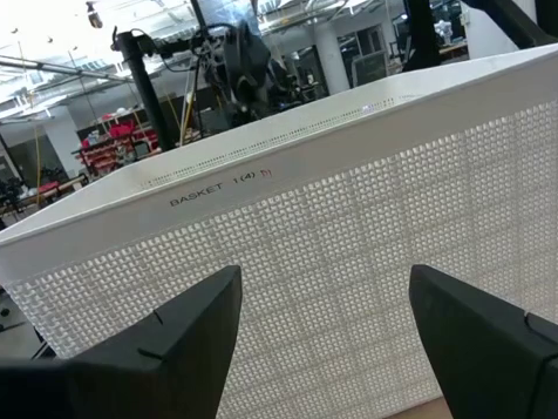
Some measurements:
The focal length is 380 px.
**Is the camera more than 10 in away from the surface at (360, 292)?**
nope

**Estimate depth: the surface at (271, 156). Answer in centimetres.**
15.1 cm

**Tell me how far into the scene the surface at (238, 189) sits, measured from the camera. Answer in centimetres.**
15.6 cm

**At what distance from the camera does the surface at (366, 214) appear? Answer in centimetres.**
16.9 cm

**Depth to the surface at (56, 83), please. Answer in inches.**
178.9 in

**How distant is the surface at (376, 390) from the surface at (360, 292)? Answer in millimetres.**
70 mm

